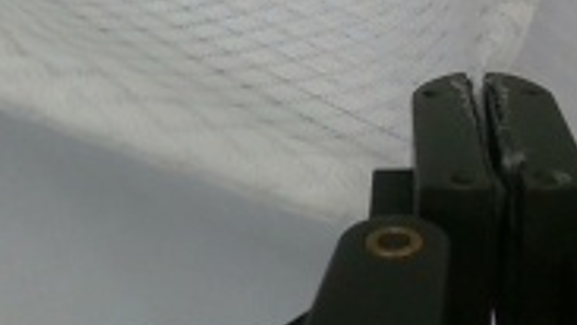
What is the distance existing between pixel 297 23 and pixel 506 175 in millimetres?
88

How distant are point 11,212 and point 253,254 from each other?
59 mm

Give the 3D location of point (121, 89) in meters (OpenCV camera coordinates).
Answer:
(-0.034, -0.016, 0.154)

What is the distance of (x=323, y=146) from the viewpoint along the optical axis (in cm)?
13.3

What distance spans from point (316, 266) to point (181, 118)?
40 mm

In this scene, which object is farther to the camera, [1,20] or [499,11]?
[1,20]

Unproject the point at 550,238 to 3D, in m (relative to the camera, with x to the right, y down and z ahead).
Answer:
(0.029, 0.009, 0.073)

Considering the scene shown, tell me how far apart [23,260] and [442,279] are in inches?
4.85

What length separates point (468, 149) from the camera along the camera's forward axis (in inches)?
3.21

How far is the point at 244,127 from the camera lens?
0.461 feet

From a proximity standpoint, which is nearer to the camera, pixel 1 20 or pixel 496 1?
pixel 496 1

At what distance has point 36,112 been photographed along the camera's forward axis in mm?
160

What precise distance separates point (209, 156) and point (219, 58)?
0.030 m

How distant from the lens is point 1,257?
16.7cm

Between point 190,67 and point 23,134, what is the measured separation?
44mm

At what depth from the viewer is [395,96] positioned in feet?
0.443

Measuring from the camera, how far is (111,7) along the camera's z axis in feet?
0.576

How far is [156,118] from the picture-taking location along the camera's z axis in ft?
0.482

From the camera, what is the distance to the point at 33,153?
17.4 centimetres

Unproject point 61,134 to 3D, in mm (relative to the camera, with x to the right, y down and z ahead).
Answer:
(-47, -7, 162)
